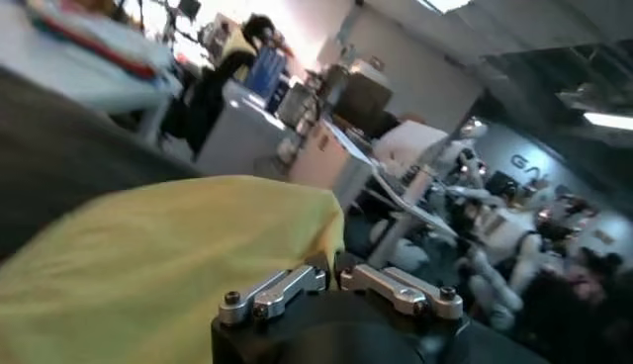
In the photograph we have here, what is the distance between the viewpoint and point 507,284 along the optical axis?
1840mm

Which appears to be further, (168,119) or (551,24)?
(551,24)

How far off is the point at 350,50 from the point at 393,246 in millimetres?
2700

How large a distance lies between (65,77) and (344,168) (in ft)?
2.847

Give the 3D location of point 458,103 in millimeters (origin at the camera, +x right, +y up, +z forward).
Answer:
(3316, 1867, 7587)

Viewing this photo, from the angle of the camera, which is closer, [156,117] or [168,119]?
[156,117]

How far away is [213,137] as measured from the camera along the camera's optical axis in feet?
11.074

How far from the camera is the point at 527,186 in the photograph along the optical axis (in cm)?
193.6

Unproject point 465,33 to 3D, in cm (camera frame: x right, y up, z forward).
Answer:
(269.2, 271.7, 585.1)

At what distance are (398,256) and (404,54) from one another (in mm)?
5769

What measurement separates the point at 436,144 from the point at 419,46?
5715 mm

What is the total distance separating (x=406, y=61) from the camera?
732.7 centimetres

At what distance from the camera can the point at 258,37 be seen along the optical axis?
1766 mm

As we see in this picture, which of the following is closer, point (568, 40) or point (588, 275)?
point (588, 275)

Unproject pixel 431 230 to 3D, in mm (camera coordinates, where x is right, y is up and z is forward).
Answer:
(814, -339, 2303)

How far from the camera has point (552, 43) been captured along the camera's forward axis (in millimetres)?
4507

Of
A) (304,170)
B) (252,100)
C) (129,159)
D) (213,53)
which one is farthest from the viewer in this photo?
(213,53)

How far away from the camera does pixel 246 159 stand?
3378 mm

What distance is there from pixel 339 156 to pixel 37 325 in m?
1.126

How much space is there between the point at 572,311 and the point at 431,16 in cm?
551.8

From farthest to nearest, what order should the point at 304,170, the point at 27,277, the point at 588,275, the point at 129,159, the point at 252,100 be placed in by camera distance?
the point at 252,100 → the point at 588,275 → the point at 304,170 → the point at 129,159 → the point at 27,277

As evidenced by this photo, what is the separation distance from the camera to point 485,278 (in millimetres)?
1698

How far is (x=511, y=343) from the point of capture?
732 mm
